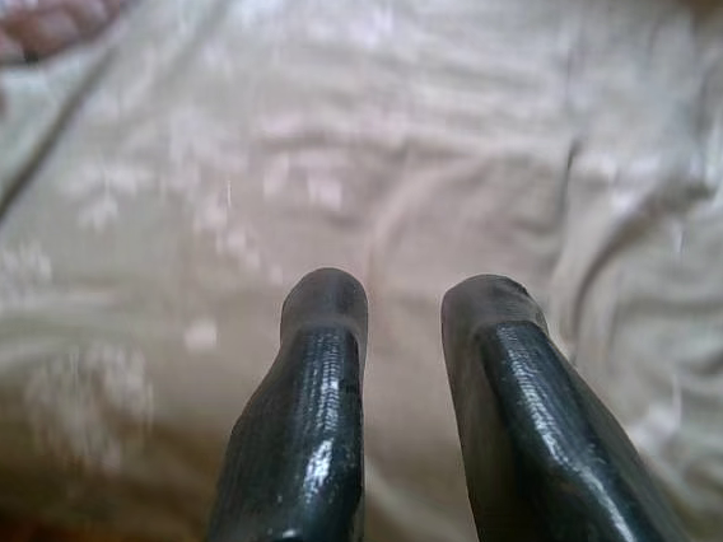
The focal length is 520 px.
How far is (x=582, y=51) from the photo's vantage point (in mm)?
509

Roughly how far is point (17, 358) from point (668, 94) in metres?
0.581

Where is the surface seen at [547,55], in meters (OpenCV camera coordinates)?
(0.183, -0.213, 0.504)

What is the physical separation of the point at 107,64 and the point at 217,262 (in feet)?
0.805

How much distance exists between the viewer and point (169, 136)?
1.433 feet

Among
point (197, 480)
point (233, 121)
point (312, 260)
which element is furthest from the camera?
point (233, 121)

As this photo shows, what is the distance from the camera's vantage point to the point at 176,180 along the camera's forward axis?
0.414m

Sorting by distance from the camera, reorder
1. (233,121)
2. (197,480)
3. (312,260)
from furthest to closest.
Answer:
(233,121) > (312,260) > (197,480)

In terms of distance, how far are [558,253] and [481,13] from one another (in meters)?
0.298

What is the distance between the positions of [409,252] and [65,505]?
33.3 cm

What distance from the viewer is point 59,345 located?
344 millimetres

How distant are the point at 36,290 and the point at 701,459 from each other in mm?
454

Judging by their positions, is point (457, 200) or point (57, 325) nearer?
point (57, 325)

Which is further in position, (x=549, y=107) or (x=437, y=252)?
(x=549, y=107)

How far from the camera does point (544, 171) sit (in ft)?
1.392

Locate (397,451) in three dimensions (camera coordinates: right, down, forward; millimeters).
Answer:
(22, 113, 320)

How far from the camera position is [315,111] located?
45.5 cm

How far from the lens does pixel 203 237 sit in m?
0.388

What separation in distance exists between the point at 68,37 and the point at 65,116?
0.300 ft

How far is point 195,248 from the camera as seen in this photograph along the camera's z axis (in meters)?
0.383

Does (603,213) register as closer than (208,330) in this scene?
No

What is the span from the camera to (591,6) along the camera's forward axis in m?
0.546

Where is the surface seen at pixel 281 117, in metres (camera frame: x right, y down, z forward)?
(-0.070, -0.134, 0.451)
